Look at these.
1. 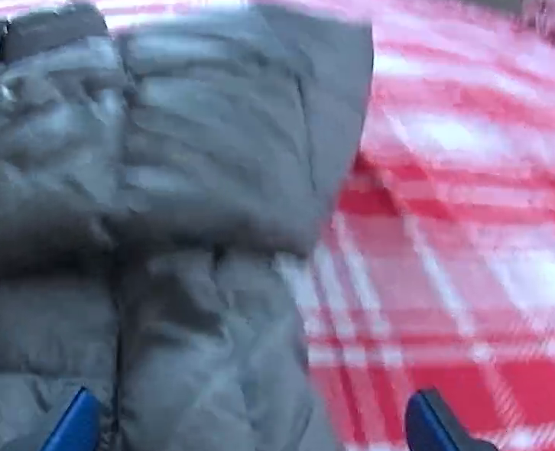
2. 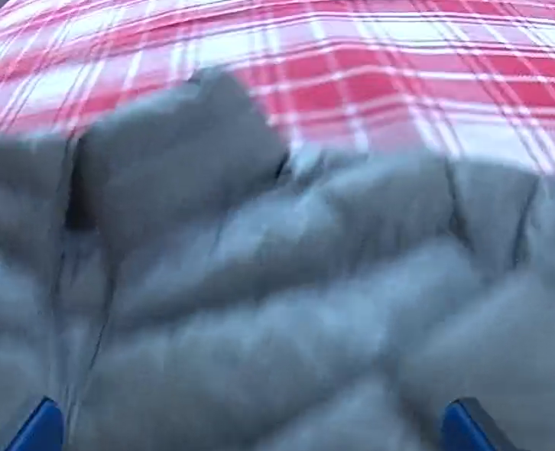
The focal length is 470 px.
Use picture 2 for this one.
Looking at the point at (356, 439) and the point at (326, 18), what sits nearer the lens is the point at (356, 439).
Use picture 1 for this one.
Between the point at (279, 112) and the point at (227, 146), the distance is 1.1 inches.
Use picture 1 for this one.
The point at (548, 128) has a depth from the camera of 15.5 inches.
